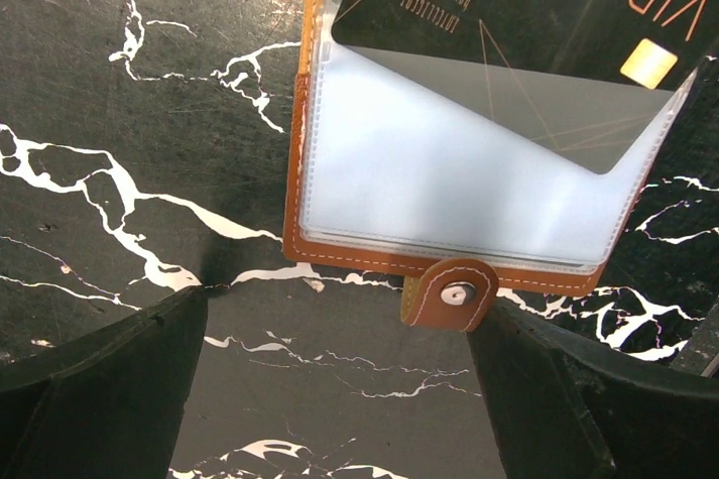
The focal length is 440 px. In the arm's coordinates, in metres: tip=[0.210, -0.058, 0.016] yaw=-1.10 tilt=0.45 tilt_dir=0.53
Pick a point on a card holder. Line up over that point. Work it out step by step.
Card holder: at (424, 187)
Where the gripper would land: (333, 293)
Error right in the image: about 0.026 m
Error up in the image: about 0.042 m
Image right, in the arm's axes = (cos(yaw), sin(yaw)) = (cos(-1.10), sin(-1.10)) = (0.454, -0.891)
Image up, in the arm's axes = (-sin(yaw), cos(yaw)) = (0.891, 0.454)
Move = error right * image right + error up * image up = 0.026 * (0.454, -0.891) + 0.042 * (0.891, 0.454) = (0.049, -0.004) m
New position = tip + move = (0.210, -0.058) + (0.049, -0.004) = (0.259, -0.062) m
Distance to move = sqrt(0.049^2 + (-0.004)^2) = 0.049 m
Lined up before the move (within 0.02 m)? 0.049 >= 0.02, so no
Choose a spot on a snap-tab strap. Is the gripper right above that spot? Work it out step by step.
Snap-tab strap: at (447, 297)
Where the gripper would land: (333, 293)
Error right in the image: about 0.032 m
Error up in the image: about 0.015 m
Image right, in the arm's axes = (cos(yaw), sin(yaw)) = (cos(-1.10), sin(-1.10)) = (0.454, -0.891)
Image up, in the arm's axes = (-sin(yaw), cos(yaw)) = (0.891, 0.454)
Move = error right * image right + error up * image up = 0.032 * (0.454, -0.891) + 0.015 * (0.891, 0.454) = (0.028, -0.022) m
New position = tip + move = (0.210, -0.058) + (0.028, -0.022) = (0.238, -0.080) m
Distance to move = sqrt(0.028^2 + (-0.022)^2) = 0.036 m
Lined up (within 0.02 m)? 0.036 >= 0.02, so no
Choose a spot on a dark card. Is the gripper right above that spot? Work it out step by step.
Dark card: at (566, 68)
Where the gripper would land: (333, 293)
Error right in the image: about 0.058 m
Error up in the image: about 0.075 m
Image right, in the arm's axes = (cos(yaw), sin(yaw)) = (cos(-1.10), sin(-1.10)) = (0.454, -0.891)
Image up, in the arm's axes = (-sin(yaw), cos(yaw)) = (0.891, 0.454)
Move = error right * image right + error up * image up = 0.058 * (0.454, -0.891) + 0.075 * (0.891, 0.454) = (0.093, -0.018) m
New position = tip + move = (0.210, -0.058) + (0.093, -0.018) = (0.303, -0.076) m
Distance to move = sqrt(0.093^2 + (-0.018)^2) = 0.095 m
Lined up (within 0.02 m)? 0.095 >= 0.02, so no
